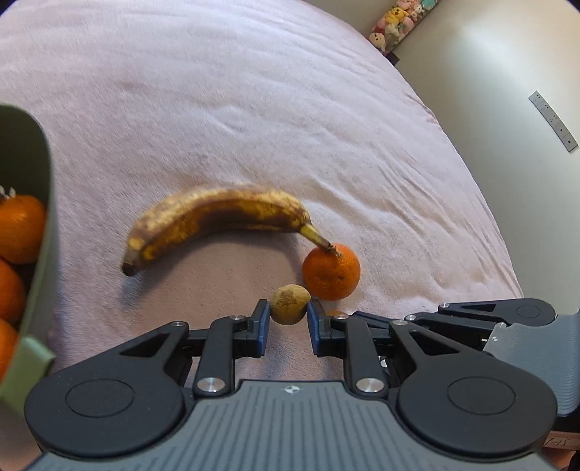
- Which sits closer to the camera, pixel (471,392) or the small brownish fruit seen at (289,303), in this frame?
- Pixel (471,392) is nearer the lens.
